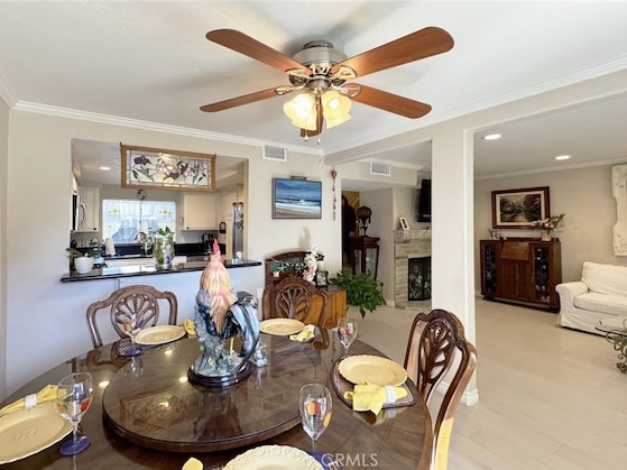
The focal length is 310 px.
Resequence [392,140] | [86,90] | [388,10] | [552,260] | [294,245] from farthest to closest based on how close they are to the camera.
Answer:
[552,260] > [294,245] > [392,140] > [86,90] > [388,10]

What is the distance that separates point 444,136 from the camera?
2.65 meters

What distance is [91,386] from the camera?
1.02 m

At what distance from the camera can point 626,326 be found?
11.2 ft

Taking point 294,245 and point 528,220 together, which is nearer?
point 294,245

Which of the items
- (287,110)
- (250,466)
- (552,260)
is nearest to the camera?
(250,466)

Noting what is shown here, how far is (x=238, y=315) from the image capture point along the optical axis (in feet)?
3.86

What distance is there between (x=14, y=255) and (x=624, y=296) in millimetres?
6766

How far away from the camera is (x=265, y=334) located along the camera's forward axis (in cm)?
189

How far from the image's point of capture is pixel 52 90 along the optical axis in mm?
2191

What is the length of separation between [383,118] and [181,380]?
2.58m

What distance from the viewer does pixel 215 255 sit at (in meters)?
1.32

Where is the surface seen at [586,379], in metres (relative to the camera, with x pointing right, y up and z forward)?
(2.57, -1.36, 2.91)

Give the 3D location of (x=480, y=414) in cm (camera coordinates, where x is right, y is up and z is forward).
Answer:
(129, -139, 238)

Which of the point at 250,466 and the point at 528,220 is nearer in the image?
the point at 250,466

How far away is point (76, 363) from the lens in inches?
59.6

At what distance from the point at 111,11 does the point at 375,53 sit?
121 cm

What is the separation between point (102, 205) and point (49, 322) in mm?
4050

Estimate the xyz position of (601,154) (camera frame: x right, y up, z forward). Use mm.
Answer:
(3976, 1117, 4263)

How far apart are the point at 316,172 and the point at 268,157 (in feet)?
2.33

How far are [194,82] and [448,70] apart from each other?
166 centimetres

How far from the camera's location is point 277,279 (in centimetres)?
357
